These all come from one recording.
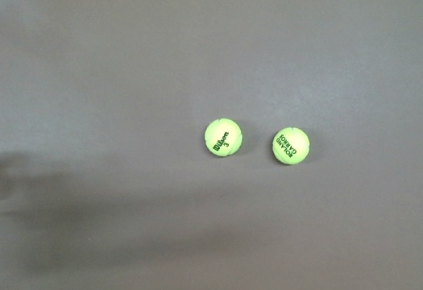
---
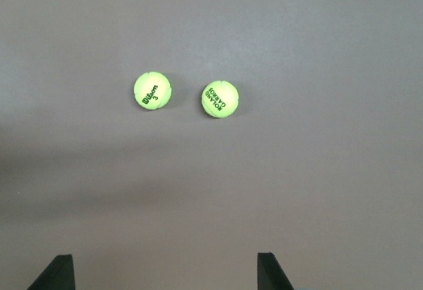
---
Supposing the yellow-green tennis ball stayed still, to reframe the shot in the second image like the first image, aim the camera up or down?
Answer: up
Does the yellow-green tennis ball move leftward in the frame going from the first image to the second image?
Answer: yes
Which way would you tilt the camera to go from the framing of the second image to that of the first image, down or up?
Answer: up
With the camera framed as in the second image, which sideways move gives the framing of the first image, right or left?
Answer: left
